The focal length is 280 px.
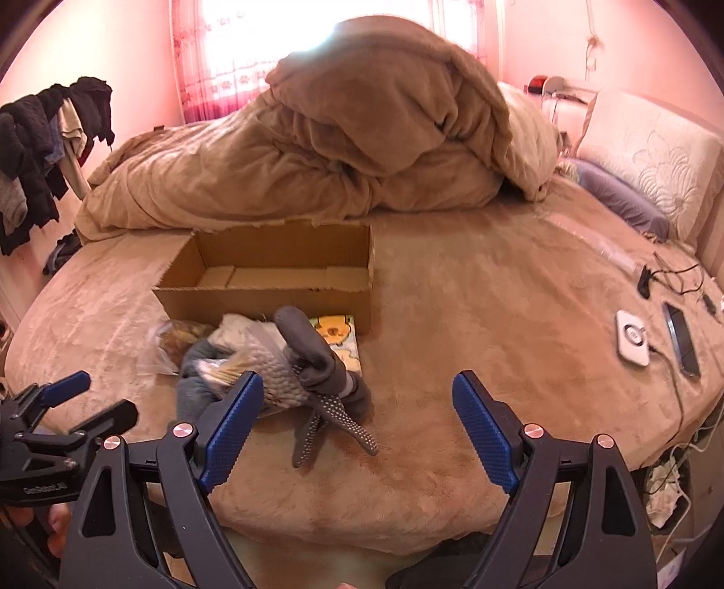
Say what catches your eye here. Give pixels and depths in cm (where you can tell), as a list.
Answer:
- white charger [631, 342]
- open cardboard box [272, 277]: 36.7 cm
- yellow booklet [340, 338]: 24.4 cm
- heaped brown duvet [362, 136]: 37.1 cm
- phone [681, 340]

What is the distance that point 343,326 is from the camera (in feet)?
0.836

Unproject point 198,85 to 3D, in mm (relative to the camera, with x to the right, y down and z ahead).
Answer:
(-1628, -2162, 1880)

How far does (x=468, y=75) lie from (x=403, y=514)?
1.779 ft

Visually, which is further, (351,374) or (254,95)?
(254,95)

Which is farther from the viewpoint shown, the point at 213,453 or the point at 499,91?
the point at 499,91

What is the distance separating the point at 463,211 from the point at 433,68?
0.307m

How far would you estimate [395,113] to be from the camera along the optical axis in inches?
13.05

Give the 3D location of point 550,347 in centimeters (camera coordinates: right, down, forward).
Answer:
(22.2, 5.8, 26.3)

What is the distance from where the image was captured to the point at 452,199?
1.680ft

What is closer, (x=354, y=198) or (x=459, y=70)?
(x=459, y=70)

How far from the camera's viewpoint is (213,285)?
1.156ft

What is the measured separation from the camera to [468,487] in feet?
0.578

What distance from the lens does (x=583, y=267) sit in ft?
1.215

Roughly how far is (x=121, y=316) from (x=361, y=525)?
429 mm

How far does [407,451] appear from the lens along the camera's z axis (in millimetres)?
203

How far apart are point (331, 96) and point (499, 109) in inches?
10.95

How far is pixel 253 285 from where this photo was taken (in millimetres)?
355
